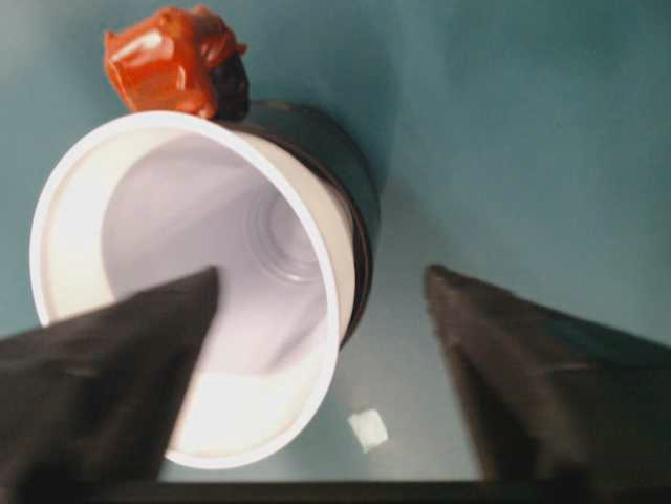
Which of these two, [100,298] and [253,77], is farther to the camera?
[253,77]

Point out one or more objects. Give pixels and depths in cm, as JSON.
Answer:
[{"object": "paper cup", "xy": [237, 275], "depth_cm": 21.0}]

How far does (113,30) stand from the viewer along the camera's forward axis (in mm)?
212

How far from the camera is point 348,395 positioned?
0.253m

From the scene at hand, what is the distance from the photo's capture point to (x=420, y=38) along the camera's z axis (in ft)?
0.671

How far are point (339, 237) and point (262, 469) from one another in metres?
0.155

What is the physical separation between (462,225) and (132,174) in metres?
0.112

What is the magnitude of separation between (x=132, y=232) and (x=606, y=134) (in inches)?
5.87

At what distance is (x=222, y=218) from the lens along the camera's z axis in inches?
7.99

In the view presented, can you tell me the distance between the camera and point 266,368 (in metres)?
0.185

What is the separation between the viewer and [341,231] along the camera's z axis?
0.148 meters

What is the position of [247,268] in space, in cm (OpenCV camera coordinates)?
(-3.3, -0.5, 21.4)

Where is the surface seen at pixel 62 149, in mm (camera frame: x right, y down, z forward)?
(-100, -47, 228)

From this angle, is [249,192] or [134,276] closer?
[134,276]

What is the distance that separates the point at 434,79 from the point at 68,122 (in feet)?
0.410

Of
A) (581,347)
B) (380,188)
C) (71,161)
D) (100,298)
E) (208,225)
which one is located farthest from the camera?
(380,188)

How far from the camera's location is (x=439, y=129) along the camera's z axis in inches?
8.43

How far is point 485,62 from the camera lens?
20.5 centimetres
